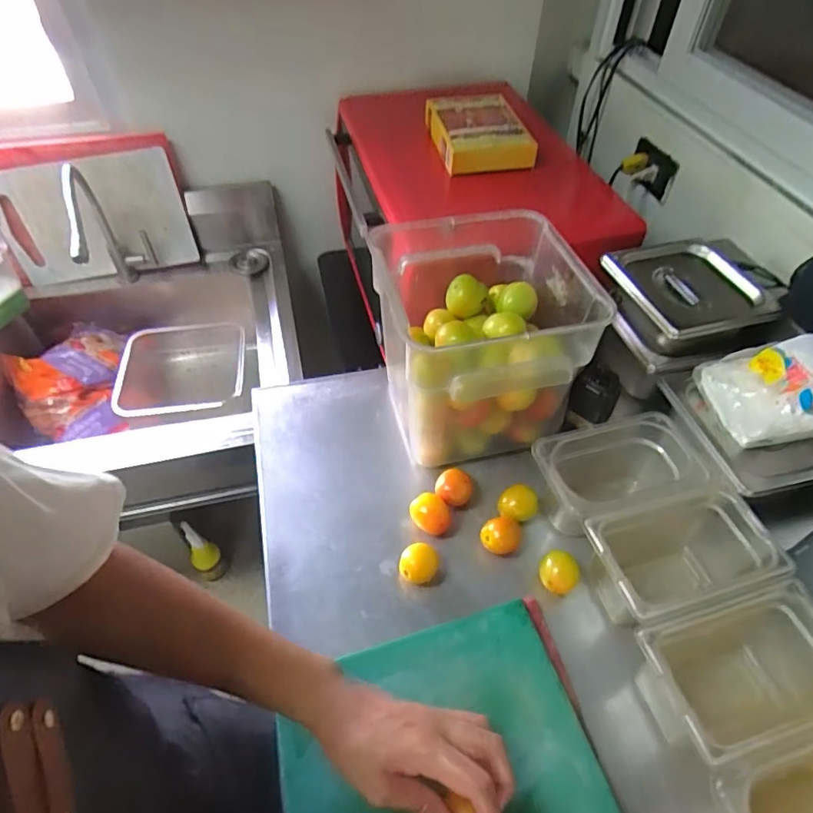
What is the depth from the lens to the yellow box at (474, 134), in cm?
88.4
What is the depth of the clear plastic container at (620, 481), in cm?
60.6
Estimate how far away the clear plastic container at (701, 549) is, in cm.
54.6
